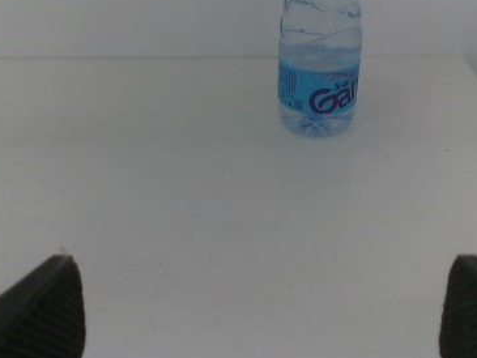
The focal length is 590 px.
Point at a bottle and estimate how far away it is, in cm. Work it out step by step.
Pixel: (320, 35)
Opposite edges: (280, 25), (361, 27)
Size in pixels = sqrt((361 - 280)^2 + (27 - 25)^2) = 81 px
Real size: about 6.2 cm
Distance = focal length * real size / size in pixels = 590 * 6.2 / 81 = 45.2 cm
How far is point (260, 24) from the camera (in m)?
0.609
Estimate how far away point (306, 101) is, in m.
0.456
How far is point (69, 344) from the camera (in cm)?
11.0
